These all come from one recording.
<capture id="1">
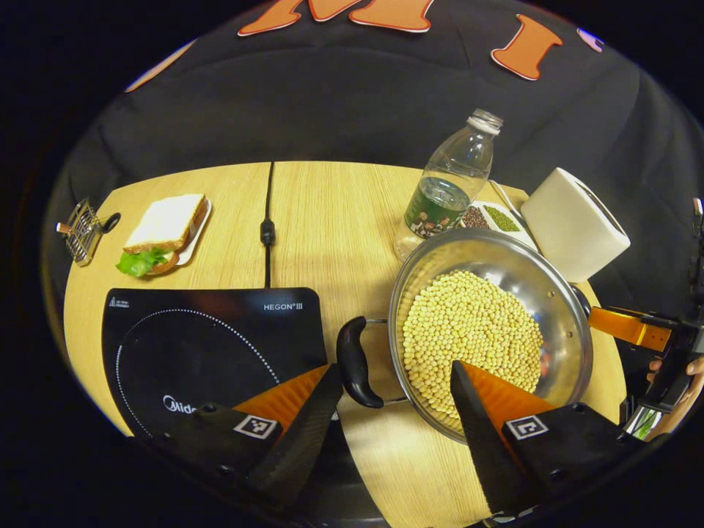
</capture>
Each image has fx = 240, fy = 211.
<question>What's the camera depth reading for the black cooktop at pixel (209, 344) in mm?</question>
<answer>Somewhere near 167 mm.</answer>
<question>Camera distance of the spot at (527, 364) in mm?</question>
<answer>Close to 192 mm.</answer>
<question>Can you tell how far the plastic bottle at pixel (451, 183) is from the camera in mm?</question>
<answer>I'd estimate 182 mm.</answer>
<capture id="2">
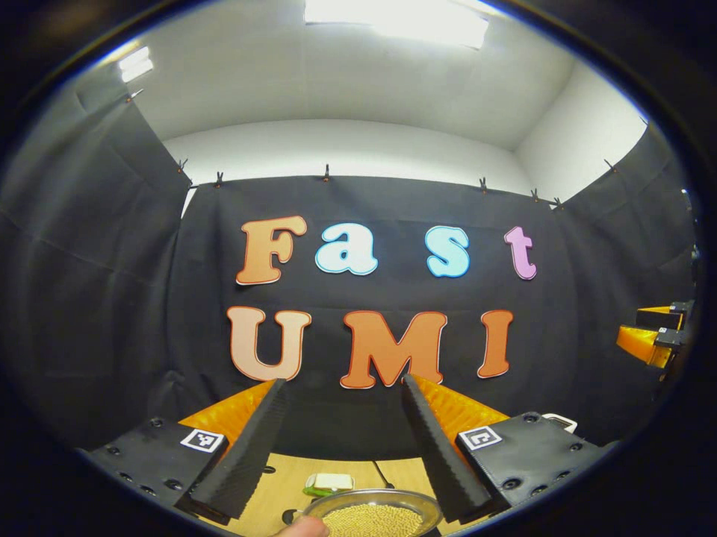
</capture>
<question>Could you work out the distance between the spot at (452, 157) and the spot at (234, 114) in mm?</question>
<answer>2884 mm</answer>
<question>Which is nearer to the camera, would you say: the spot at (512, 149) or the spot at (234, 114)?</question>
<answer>Should be the spot at (234, 114).</answer>
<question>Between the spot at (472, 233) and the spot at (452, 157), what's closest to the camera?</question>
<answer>That would be the spot at (472, 233).</answer>
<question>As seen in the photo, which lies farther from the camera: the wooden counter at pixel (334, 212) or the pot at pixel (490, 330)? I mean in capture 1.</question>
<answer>The farther one is the wooden counter.</answer>
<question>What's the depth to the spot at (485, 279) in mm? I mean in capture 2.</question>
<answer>I'd estimate 859 mm.</answer>
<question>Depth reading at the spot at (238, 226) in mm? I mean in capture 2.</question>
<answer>I'd say 965 mm.</answer>
